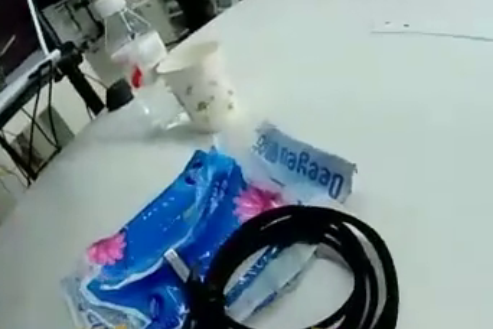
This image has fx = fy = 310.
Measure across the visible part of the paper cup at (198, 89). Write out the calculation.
Real size ≈ 5.3 cm
Edges: (176, 97), (228, 80)
Apparent size = √((228 − 176)² + (97 − 80)²) = 55 px
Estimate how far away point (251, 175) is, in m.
0.228
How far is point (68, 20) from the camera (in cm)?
411.6
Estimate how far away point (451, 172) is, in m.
0.162
